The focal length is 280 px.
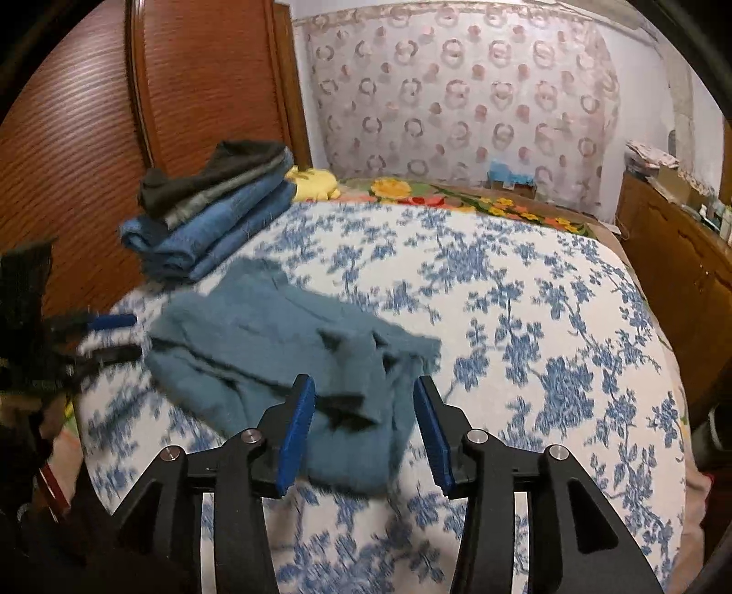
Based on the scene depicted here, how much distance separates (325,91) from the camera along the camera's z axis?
1.657 metres

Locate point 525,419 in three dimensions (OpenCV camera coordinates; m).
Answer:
(0.112, 0.072, 0.167)

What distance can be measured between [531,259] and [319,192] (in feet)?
3.218

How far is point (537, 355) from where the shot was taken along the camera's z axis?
0.668 ft

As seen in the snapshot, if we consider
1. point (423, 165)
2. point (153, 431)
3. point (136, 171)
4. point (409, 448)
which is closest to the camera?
point (409, 448)

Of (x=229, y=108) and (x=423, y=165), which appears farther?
(x=423, y=165)

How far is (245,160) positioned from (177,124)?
1.898 ft

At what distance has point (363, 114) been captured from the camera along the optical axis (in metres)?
1.711

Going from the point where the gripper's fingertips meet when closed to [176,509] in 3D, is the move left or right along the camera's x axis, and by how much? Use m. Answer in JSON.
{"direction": "left", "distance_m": 0.048}

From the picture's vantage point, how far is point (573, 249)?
31.7 cm

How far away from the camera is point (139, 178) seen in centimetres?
56.9

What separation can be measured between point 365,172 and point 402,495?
2233 mm

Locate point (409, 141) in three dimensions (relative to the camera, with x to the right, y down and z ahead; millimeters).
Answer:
(318, -1226, 1742)

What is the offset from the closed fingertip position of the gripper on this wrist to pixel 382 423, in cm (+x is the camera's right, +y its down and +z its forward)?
(1.0, 2.9, 3.5)

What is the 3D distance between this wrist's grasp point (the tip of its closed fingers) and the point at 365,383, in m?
0.046

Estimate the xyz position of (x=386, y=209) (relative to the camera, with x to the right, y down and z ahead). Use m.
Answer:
(0.036, -0.169, 0.438)

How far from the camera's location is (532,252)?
315 millimetres

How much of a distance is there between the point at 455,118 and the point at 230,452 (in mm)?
2082

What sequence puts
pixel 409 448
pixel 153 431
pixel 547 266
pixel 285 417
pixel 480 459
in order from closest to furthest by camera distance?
pixel 480 459 < pixel 285 417 < pixel 409 448 < pixel 153 431 < pixel 547 266

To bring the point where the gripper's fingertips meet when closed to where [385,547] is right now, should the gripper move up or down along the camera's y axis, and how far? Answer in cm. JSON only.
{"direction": "down", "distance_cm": 9.3}

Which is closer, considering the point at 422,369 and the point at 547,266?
the point at 422,369

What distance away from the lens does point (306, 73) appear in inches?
62.12

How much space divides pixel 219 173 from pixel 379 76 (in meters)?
1.861

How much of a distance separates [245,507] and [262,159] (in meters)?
0.451

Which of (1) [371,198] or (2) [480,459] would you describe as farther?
(1) [371,198]

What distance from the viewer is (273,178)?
42.4 centimetres

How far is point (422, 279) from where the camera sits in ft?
0.959
